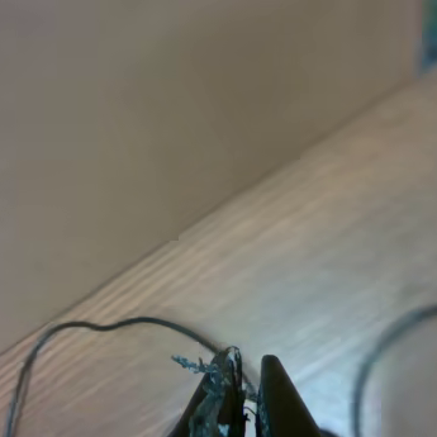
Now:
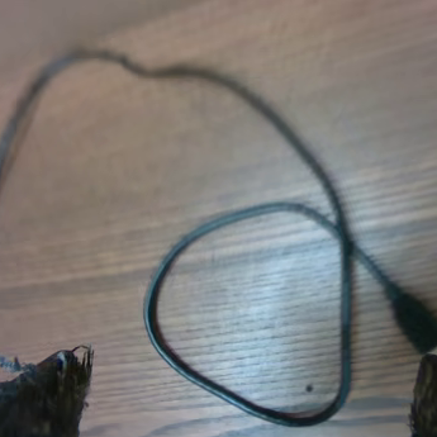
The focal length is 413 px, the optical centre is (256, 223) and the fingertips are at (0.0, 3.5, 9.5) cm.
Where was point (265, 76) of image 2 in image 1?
[184, 308]
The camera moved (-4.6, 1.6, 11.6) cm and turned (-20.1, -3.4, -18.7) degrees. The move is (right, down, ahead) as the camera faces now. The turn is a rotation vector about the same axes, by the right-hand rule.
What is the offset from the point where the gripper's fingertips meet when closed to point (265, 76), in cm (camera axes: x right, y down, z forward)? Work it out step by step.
In image 1: (184, 308)
Lens distortion: small
With the camera's turn undone = (184, 308) rotated by (20.1, 3.4, 18.7) degrees = (209, 140)
Shift in y = 140 - 76 = 64 px
Pixels from centre = 140 - 223 = -83 px
Depth = (focal length * move down - pixels from centre * move ahead) / shift = (413 * 1.6 - (-83) * 11.6) / 64 = (660.8 - (-962.8)) / 64 = 1623.6 / 64 = 25.4 cm
Right of the camera = (x - centre x) * depth / focal length = (265 - 256) * 25.4 / 413 = 0.6 cm
Down from the camera = (y - centre y) * depth / focal length = (76 - 223) * 25.4 / 413 = -9.0 cm
Offset = (right, down, depth) - fingertips = (0.6, -9.0, 25.4) - (0.0, 3.5, 9.5) = (0.6, -12.5, 15.9) cm
Between the fingers? no
